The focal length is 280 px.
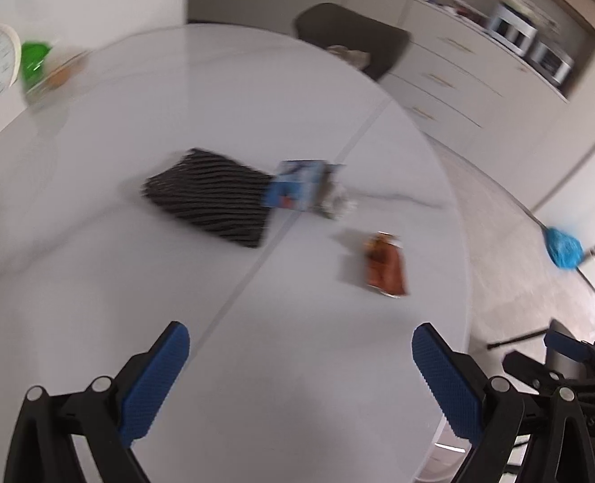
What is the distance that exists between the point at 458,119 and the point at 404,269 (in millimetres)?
1837

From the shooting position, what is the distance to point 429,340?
0.096 m

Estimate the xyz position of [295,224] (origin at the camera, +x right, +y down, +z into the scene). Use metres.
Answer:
(-0.003, -0.017, 0.290)

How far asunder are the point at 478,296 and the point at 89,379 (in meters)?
1.528

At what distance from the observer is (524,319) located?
117.6cm

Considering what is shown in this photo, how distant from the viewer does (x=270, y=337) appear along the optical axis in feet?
0.746

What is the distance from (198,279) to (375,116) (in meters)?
0.395

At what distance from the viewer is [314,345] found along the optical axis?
0.754 ft

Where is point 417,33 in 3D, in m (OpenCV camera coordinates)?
(0.742, -1.320, 1.250)

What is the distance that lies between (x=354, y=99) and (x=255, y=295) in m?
0.406

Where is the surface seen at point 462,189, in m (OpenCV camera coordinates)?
(1.104, -0.363, 1.595)

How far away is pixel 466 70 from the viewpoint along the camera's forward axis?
125.5 centimetres

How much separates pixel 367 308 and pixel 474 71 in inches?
71.91

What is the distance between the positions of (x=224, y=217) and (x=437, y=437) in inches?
11.99

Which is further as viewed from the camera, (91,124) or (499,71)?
(499,71)

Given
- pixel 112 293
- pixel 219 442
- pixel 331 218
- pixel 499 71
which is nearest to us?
pixel 219 442

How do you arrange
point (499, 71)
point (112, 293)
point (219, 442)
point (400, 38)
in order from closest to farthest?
1. point (219, 442)
2. point (112, 293)
3. point (400, 38)
4. point (499, 71)

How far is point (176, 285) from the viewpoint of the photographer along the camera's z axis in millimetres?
235

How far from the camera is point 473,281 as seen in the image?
4.039 ft

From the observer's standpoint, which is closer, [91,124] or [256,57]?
[91,124]

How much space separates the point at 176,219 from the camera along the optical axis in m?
0.270

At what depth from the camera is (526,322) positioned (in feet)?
3.830

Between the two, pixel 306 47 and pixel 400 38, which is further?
pixel 400 38
